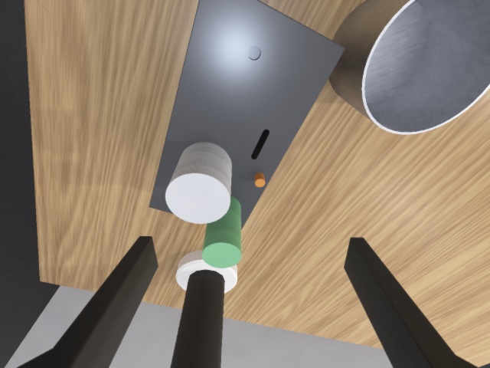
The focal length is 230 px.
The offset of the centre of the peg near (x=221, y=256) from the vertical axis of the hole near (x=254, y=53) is 5 inches.
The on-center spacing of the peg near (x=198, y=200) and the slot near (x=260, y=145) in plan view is 2 inches.
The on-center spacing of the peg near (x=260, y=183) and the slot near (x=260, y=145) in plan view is 1 inch.
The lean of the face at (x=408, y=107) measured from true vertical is 1 degree.
